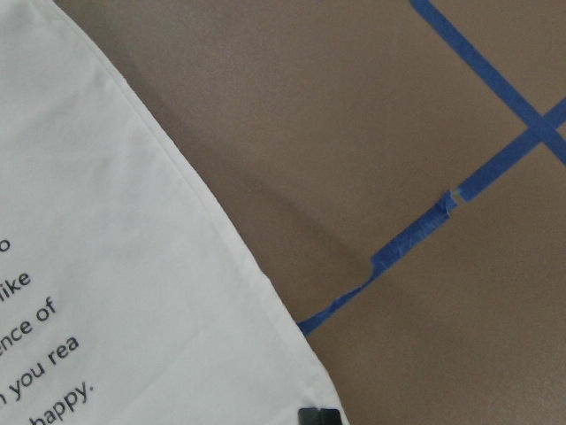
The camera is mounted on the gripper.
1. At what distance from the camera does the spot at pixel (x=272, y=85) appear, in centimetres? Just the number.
23.8
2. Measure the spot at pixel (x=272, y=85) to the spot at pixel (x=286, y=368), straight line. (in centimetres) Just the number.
15.5
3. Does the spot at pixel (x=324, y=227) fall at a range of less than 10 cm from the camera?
Nope
